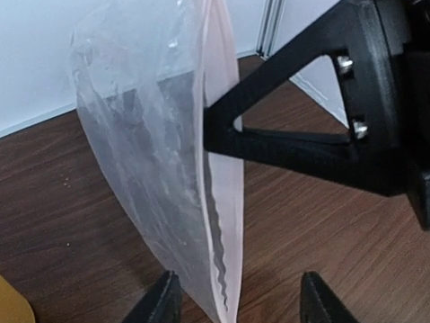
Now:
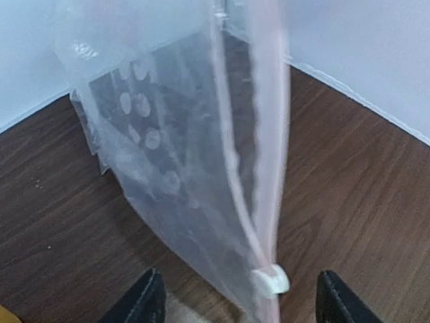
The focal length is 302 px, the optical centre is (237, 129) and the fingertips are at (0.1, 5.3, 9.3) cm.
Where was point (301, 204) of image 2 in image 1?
[306, 250]
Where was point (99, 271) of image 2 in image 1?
[109, 276]
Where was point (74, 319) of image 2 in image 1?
[79, 313]
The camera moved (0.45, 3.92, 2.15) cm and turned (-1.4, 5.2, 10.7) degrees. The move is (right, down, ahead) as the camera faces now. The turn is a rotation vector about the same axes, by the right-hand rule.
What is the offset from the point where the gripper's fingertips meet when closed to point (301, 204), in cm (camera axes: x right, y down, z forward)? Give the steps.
In image 1: (306, 250)
Lens distortion: too large to triangulate
Estimated depth ≈ 34.6 cm
Right of the camera ≈ 7.6 cm
Down from the camera ≈ 8.9 cm
From the fingertips = (right, down, depth) - fingertips = (7.6, 8.9, 34.6) - (0.1, 5.3, 9.3) = (7.5, 3.6, 25.3) cm
Between the fingers? no
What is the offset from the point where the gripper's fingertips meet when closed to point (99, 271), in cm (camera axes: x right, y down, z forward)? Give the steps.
In image 1: (109, 276)
Lens distortion: too large to triangulate
Estimated depth ≈ 26.7 cm
Right of the camera ≈ -14.3 cm
Down from the camera ≈ 14.6 cm
From the fingertips = (right, down, depth) - fingertips = (-14.3, 14.6, 26.7) - (0.1, 5.3, 9.3) = (-14.4, 9.3, 17.4) cm
Between the fingers? no
